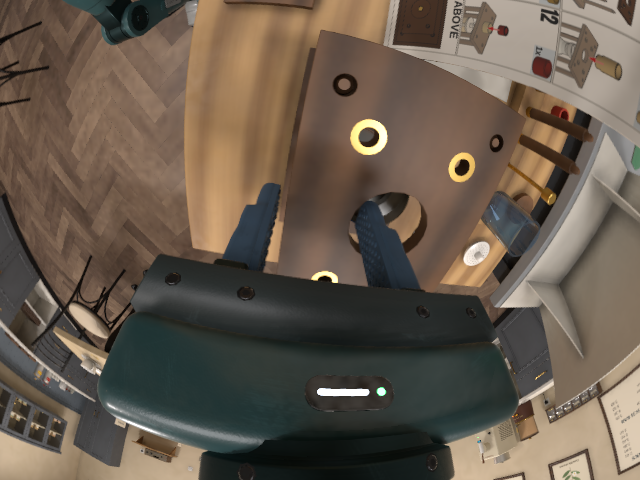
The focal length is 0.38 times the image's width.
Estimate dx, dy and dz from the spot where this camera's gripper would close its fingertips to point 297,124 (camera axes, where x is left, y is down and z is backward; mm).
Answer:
(24, -105, -95)

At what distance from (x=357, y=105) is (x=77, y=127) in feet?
5.37

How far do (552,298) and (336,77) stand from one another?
0.57m

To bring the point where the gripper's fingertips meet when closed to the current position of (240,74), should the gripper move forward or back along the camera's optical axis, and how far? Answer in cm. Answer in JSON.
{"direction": "forward", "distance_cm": 7.6}

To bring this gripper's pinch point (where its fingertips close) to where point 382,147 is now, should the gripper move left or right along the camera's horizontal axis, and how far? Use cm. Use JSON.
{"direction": "right", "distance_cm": 3.3}

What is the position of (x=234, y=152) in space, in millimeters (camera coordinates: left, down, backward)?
(110, -113, -287)

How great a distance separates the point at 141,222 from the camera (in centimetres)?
118.0

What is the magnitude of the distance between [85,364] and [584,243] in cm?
205.7

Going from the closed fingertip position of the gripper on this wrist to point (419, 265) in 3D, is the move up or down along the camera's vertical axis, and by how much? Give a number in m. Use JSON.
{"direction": "down", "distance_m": 0.040}

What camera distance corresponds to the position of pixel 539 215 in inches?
14.16

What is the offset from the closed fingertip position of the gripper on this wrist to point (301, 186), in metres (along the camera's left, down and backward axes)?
(0.010, -0.007, 0.021)

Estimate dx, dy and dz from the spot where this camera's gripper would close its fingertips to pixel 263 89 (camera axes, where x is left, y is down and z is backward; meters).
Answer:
(0.065, -0.153, -0.090)

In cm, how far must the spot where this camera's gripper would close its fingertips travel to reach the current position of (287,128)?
17.0

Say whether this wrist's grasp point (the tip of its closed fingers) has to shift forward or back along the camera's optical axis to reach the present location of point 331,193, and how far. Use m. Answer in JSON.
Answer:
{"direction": "back", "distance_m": 0.018}

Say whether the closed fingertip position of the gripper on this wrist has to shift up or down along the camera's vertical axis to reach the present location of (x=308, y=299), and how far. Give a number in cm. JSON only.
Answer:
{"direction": "down", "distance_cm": 3.7}

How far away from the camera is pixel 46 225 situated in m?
1.14

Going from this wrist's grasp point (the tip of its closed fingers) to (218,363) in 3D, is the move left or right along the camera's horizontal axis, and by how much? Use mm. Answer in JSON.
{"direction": "left", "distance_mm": 20}

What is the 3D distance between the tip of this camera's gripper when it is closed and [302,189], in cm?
2.3

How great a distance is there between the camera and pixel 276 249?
1.265 ft

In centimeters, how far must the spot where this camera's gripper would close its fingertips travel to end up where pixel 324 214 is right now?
1.2
